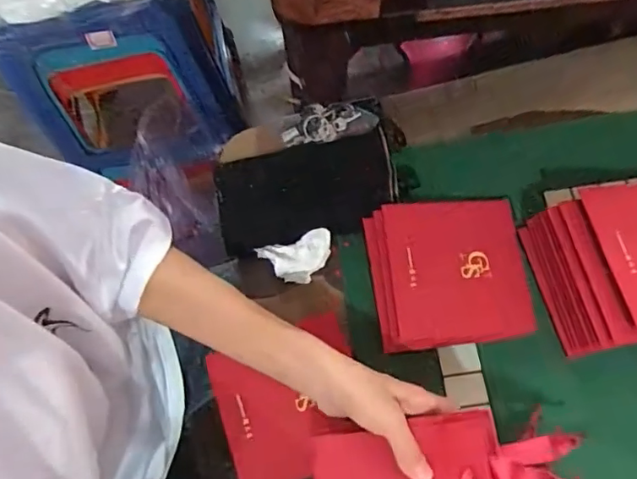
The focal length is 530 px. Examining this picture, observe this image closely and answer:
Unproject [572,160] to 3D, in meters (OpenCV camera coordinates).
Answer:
(0.283, -0.088, 0.592)

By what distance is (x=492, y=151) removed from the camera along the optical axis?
58.9 cm

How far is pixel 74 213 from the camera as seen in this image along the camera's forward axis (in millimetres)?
404

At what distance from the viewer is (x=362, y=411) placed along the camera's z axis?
417 millimetres

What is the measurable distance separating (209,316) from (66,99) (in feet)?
1.693

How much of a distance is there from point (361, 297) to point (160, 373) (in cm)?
25.6

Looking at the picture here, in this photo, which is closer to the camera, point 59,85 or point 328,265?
point 328,265

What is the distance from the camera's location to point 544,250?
53.5 cm

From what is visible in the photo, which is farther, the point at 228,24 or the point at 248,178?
the point at 228,24

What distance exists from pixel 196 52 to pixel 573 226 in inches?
21.93

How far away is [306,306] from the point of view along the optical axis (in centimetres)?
56.5

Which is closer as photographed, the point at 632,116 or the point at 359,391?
the point at 359,391

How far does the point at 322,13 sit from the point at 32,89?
0.504 meters

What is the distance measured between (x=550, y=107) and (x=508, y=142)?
9.0 centimetres

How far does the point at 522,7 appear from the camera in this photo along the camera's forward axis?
50.2cm

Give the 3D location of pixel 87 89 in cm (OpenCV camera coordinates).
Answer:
(-33.8, -22.0, 77.7)

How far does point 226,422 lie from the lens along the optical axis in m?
0.512

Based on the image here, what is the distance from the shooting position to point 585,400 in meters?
0.615

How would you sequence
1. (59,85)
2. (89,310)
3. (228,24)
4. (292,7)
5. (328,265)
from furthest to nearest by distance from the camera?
1. (228,24)
2. (59,85)
3. (328,265)
4. (292,7)
5. (89,310)

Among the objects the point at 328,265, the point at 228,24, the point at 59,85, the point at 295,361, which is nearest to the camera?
the point at 295,361

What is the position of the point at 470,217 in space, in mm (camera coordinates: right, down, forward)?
(157, -23, 546)

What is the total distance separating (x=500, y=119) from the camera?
62.0cm

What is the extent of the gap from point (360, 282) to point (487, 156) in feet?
0.654
